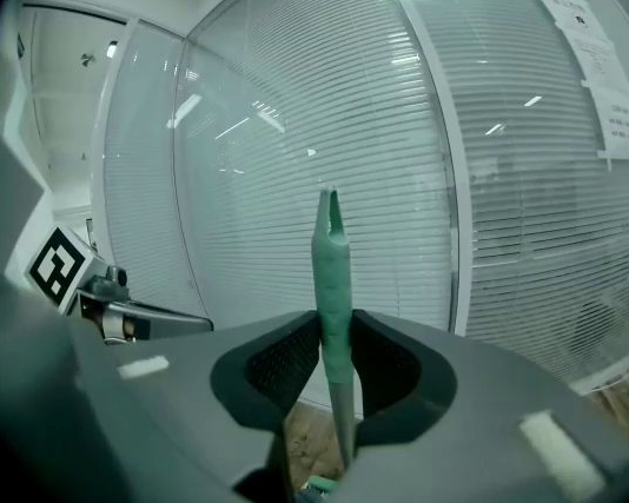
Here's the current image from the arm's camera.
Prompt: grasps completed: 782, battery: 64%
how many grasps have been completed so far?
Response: 782 grasps

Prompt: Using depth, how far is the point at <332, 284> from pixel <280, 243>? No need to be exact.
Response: Approximately 537 mm.

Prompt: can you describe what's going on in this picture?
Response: a gripper is holding a long, thin tool with a green upper part and a metallic lower part, pointing upright between its black-padded jaws. behind it are big glass panels with white horizontal blinds, and some papers are stuck up on the right. on the left there's a black and white square marker, and a bit of wooden floor shows at the bottom.

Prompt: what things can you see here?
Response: a gripper, a green and metallic tool, glass panels with blinds, a black and white marker, some papers and a wood-look floor.

